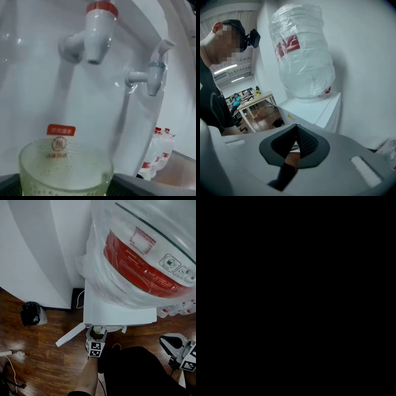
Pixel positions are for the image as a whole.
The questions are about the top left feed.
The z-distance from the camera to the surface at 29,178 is 1.7 in.
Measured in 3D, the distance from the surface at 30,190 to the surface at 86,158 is 2.4 in.
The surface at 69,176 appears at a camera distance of 3.4 in.
